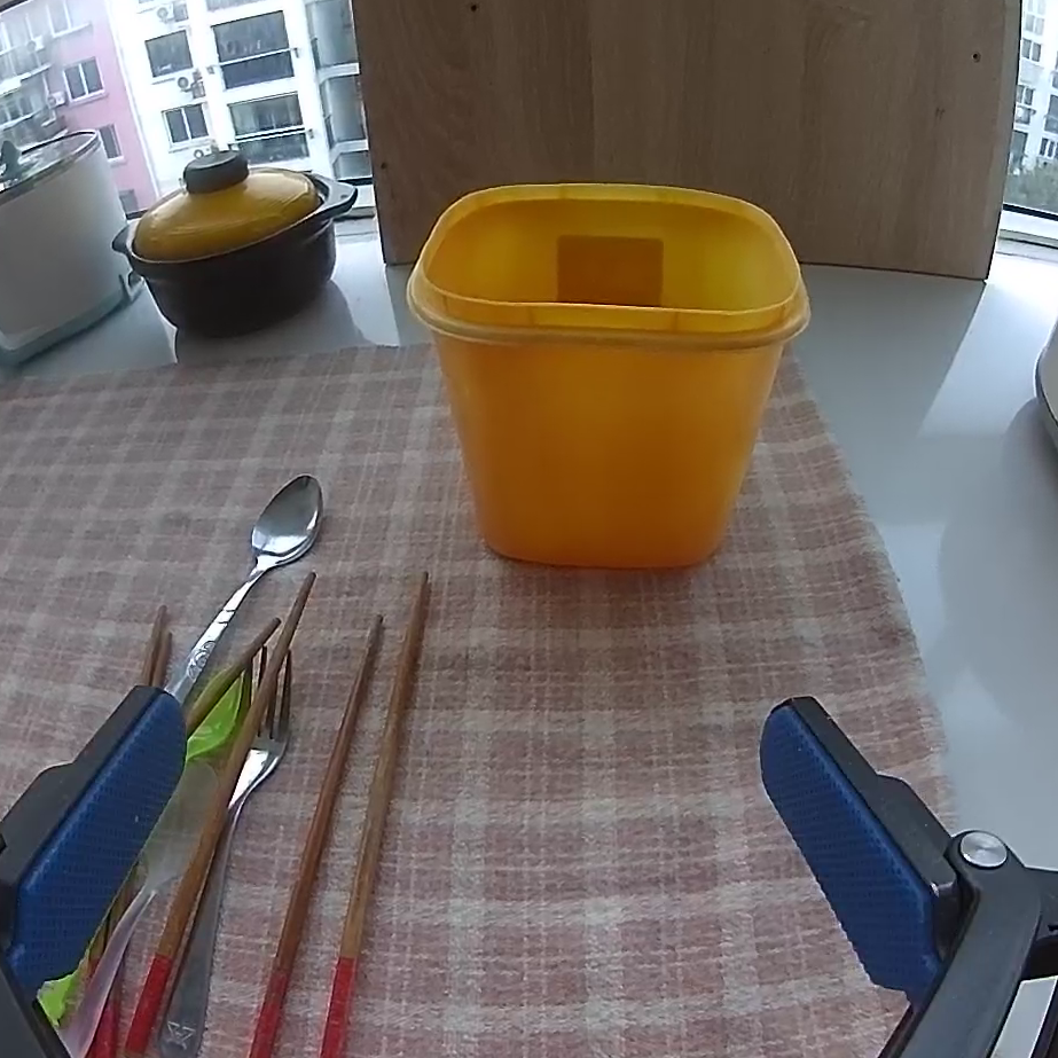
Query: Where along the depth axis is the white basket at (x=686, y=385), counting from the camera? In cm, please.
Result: Not in this picture.
Query: Measure the width of the tub at (x=606, y=369) from the image. In cm, please.
Result: 12.1 centimetres.
